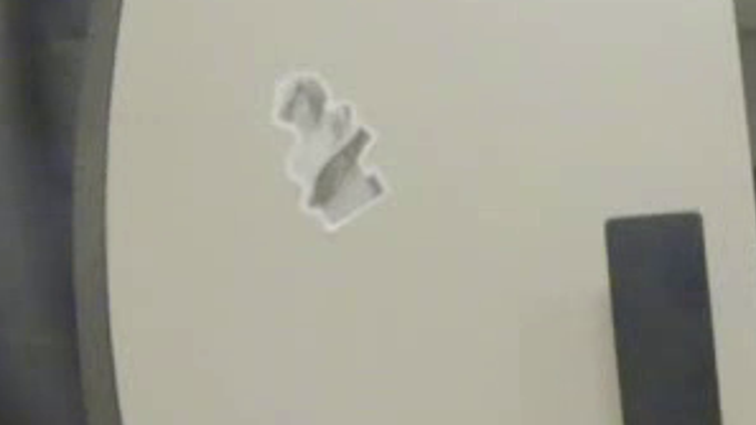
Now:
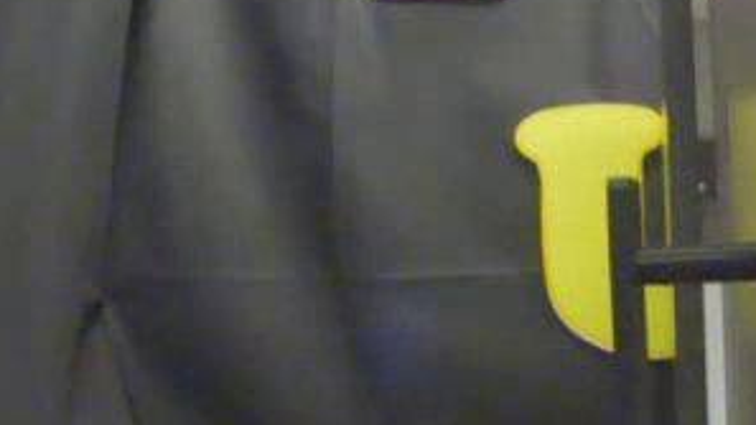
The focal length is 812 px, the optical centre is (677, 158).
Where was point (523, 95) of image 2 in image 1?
hidden
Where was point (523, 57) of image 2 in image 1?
hidden
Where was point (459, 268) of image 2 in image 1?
hidden
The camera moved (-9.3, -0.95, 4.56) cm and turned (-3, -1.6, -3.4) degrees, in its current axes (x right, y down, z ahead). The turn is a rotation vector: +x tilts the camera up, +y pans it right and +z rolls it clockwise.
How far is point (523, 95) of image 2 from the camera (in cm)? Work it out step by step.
Match in image 1: hidden, so can't triangulate
Depth by eye ≈ 38.9 cm
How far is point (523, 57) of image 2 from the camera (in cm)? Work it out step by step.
Match in image 1: hidden, so can't triangulate
Depth by eye ≈ 39.1 cm
